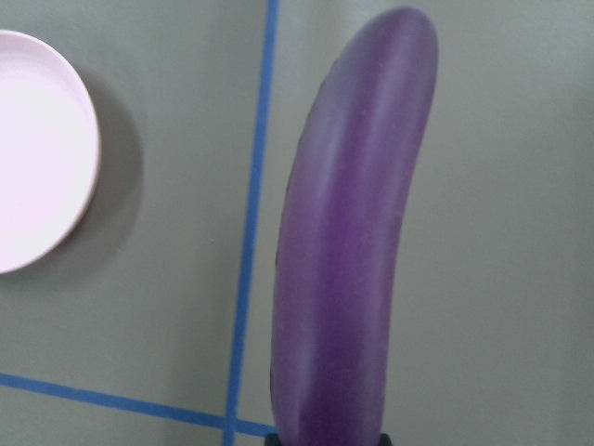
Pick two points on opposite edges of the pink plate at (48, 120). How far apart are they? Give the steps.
Physical size ≈ 16.6 cm
Edges: (50, 47), (50, 250)
Size in pixels = 250 − 47 = 203 px
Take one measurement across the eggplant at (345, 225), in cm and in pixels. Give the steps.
Physical size ≈ 3.0 cm
Edges: (282, 216), (398, 234)
Size in pixels = √((398 − 282)² + (234 − 216)²) = 117 px
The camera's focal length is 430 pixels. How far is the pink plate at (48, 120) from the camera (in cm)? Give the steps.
Depth = focal length × physical size / size in pixels = 430 × 16.6 / 203 = 35.2 cm
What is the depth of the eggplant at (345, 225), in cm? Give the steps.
Depth = focal length × physical size / size in pixels = 430 × 3.0 / 117 = 11.0 cm
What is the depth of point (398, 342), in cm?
32.6
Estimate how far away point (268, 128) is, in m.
0.350
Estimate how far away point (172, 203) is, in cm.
36.0
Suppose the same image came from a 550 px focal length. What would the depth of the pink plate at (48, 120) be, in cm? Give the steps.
Depth = focal length × physical size / size in pixels = 550 × 16.6 / 203 = 45.0 cm
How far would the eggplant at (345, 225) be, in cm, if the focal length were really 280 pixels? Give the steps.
Depth = focal length × physical size / size in pixels = 280 × 3.0 / 117 = 7.2 cm
